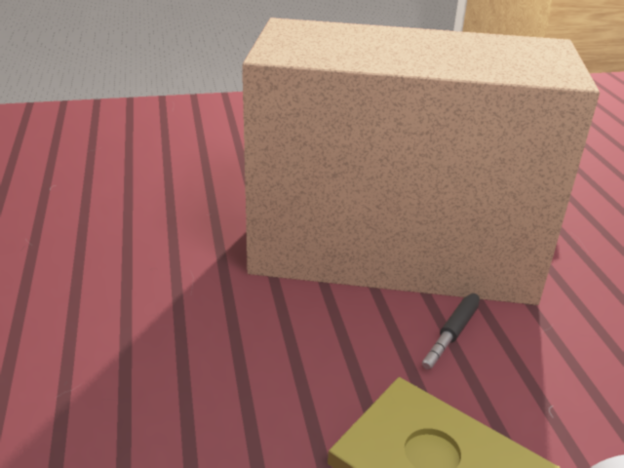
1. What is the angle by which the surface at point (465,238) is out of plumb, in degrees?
around 0 degrees
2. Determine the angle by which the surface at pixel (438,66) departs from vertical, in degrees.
around 90 degrees
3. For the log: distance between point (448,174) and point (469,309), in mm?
around 84 mm
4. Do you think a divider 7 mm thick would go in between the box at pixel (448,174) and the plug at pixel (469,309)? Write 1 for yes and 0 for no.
0
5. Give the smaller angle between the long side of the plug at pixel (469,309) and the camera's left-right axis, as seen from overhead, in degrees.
around 57 degrees
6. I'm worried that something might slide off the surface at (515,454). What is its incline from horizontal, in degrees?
around 0 degrees
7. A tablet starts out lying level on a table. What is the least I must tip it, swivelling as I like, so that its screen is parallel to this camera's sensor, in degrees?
around 56 degrees
